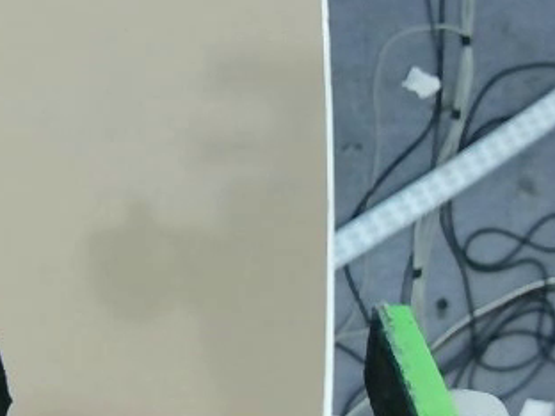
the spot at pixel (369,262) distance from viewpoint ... 1.22 m
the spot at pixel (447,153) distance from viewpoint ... 1.21 m
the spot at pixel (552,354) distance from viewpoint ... 1.30 m
